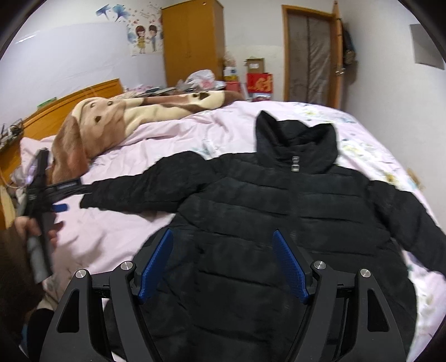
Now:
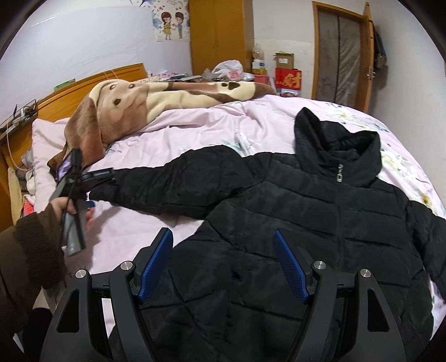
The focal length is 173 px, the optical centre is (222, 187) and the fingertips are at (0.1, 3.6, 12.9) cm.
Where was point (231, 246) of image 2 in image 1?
[197, 229]
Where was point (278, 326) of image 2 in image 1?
[240, 289]
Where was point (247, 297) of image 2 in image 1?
[211, 266]
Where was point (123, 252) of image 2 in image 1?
[113, 246]
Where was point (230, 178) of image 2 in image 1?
[195, 177]
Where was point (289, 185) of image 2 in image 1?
[247, 178]
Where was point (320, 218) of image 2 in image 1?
[275, 202]
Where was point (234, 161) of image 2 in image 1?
[199, 163]
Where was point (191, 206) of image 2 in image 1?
[165, 201]
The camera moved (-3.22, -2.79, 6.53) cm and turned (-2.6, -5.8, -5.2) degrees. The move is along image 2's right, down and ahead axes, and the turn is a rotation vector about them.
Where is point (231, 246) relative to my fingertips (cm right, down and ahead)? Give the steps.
In image 1: (197, 229)
Lens distortion: too large to triangulate
Estimated depth ≈ 23.6 cm
Right of the camera ≈ 1.3 cm
Down from the camera ≈ 8.5 cm
Offset = (right, down, depth) - fingertips = (1.3, 8.5, 23.6) - (0.1, 3.6, 12.9) = (1.2, 4.9, 10.7) cm
Between the fingers? no
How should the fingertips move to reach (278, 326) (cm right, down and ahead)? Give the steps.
In image 1: (240, 289)
Lens distortion: too large to triangulate
Estimated depth ≈ 14.0 cm
Right of the camera ≈ 6.4 cm
Down from the camera ≈ 15.8 cm
Offset = (right, down, depth) - fingertips = (6.4, 15.8, 14.0) - (0.1, 3.6, 12.9) = (6.3, 12.2, 1.1) cm
Between the fingers? no
